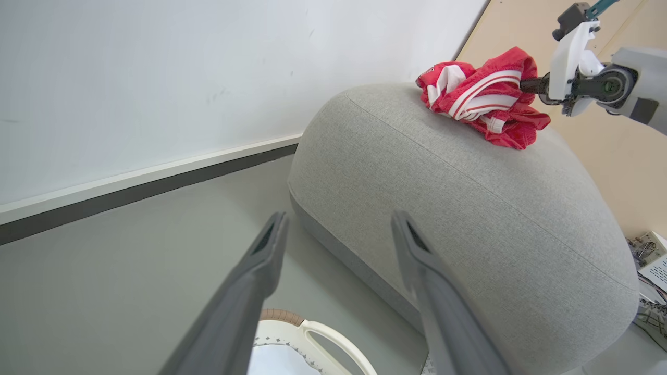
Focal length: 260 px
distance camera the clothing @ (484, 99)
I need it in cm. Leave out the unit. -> 36.7
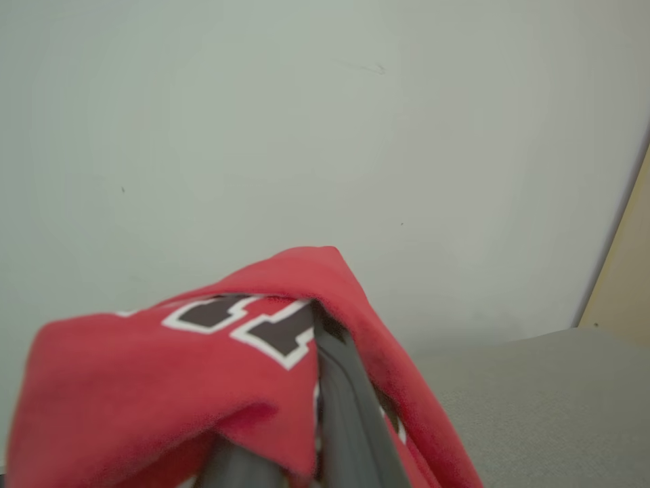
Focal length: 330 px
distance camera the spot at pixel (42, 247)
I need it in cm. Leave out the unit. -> 48.7
